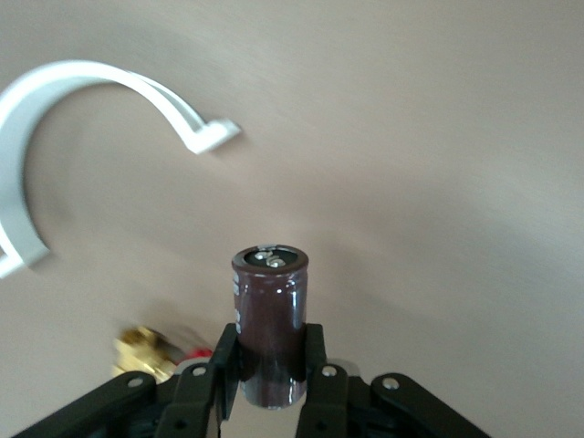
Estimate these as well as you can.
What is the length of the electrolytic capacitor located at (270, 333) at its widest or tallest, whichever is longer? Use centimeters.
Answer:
6.9 cm
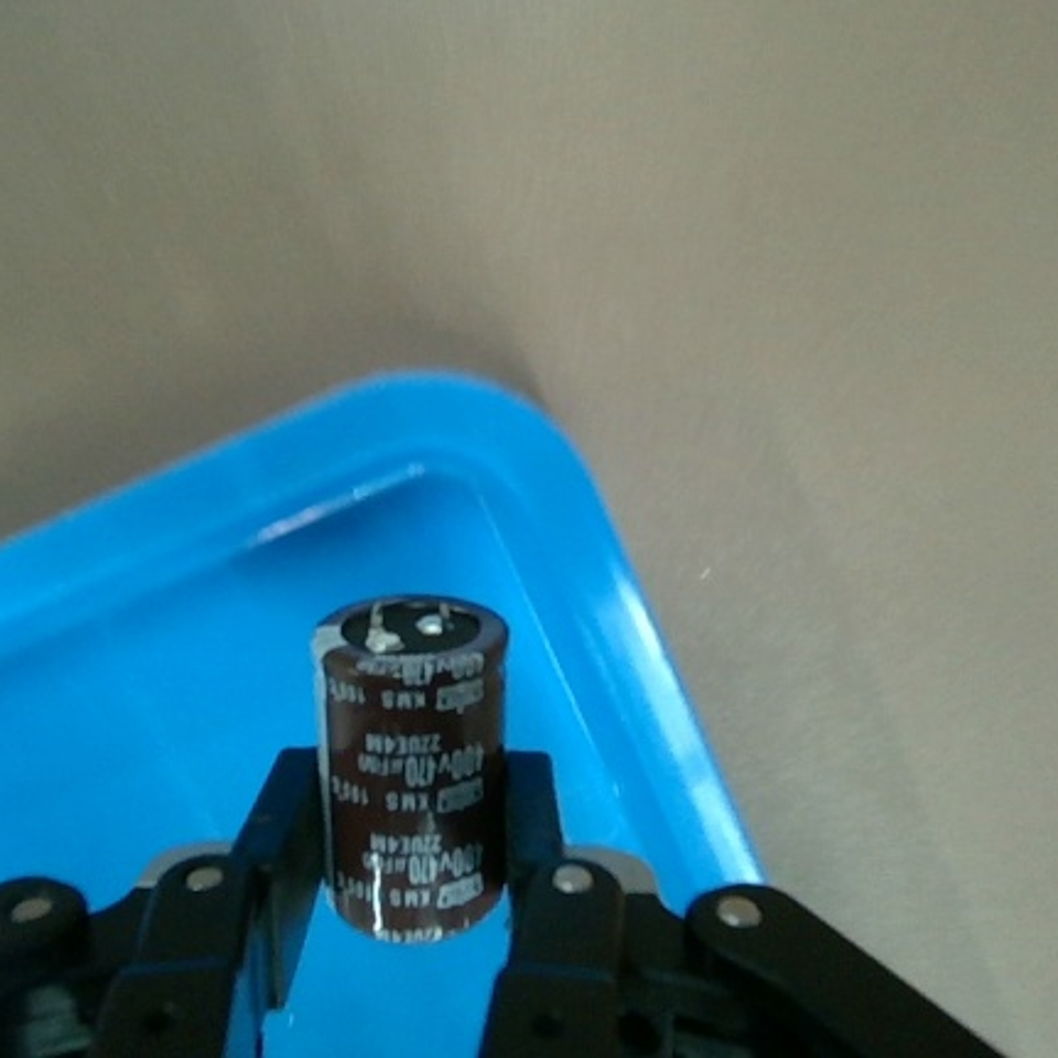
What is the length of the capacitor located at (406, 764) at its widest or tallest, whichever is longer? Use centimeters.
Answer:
5.4 cm
